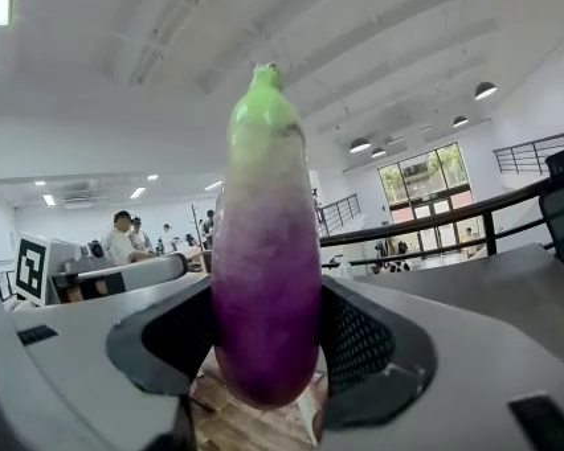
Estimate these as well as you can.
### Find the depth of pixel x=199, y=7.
Its depth is about 1.20 m.

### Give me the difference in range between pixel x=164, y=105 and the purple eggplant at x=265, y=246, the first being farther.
The gap is 2.38 m.

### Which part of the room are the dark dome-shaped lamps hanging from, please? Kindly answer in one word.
Ceiling

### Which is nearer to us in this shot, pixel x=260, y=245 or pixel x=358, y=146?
I'd say pixel x=260, y=245.

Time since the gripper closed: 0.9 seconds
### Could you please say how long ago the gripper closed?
The gripper closed 0.9 seconds ago.

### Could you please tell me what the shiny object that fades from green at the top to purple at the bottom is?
An eggplant

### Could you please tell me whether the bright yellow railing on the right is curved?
The railing is black, and it looks curved.

